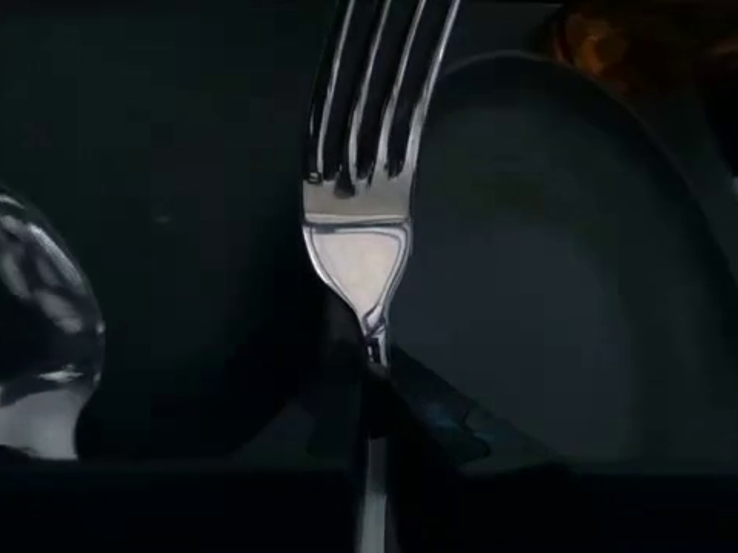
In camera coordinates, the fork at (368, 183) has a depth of 10.8 centimeters.
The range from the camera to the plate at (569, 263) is 24.1 centimeters.
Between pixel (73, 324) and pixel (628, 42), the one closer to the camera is pixel (73, 324).
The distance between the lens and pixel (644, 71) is 27.4 centimeters.
